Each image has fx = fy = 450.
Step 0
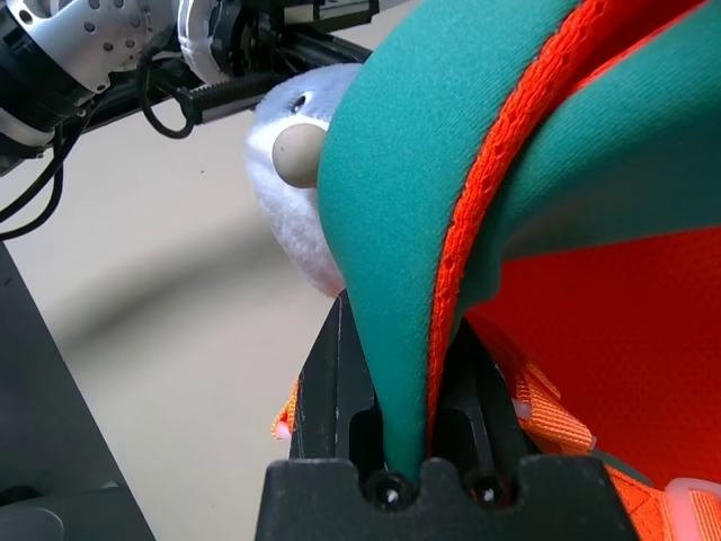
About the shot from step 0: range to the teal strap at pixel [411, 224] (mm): 69
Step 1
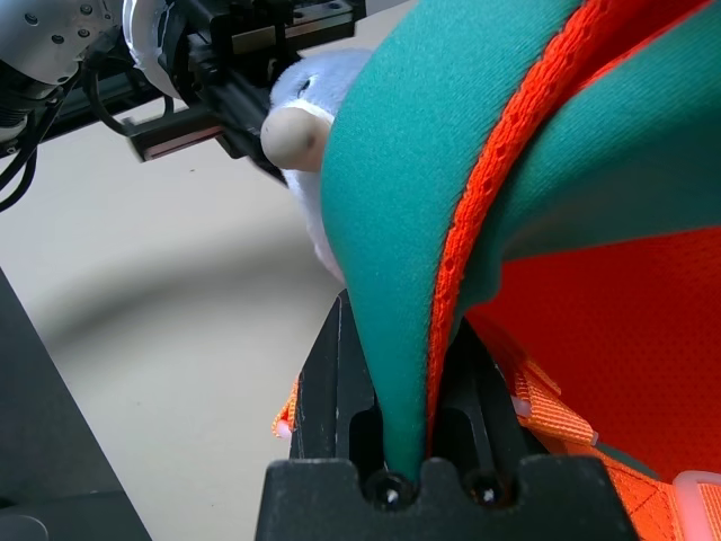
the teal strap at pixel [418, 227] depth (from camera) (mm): 72
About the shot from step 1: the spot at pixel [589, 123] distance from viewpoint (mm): 65
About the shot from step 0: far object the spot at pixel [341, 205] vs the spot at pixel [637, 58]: spot at pixel [341, 205]
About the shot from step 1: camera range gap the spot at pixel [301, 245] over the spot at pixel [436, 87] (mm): 336
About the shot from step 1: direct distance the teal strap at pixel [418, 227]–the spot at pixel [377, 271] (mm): 11
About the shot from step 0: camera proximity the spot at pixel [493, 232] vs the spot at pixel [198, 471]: spot at pixel [493, 232]
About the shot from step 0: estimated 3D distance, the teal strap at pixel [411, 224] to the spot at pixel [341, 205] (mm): 17
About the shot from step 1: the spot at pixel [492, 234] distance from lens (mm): 74
